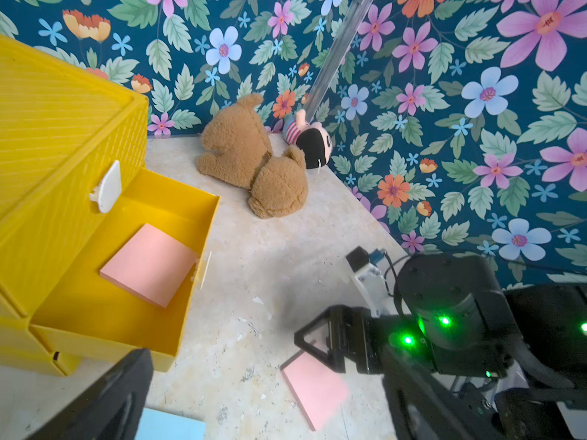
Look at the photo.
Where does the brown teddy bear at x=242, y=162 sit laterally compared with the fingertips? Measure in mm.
55 mm to the left
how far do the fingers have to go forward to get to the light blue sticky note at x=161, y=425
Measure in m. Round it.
0.08 m
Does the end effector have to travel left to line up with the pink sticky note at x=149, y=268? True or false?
true
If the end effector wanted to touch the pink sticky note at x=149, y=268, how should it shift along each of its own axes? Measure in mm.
136 mm to the left, 80 mm down, 162 mm forward
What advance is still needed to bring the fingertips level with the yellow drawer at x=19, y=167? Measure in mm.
85 mm
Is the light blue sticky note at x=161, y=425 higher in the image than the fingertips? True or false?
false
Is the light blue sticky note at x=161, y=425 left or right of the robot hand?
left
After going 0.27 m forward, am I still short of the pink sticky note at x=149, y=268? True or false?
false
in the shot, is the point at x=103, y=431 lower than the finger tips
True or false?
true
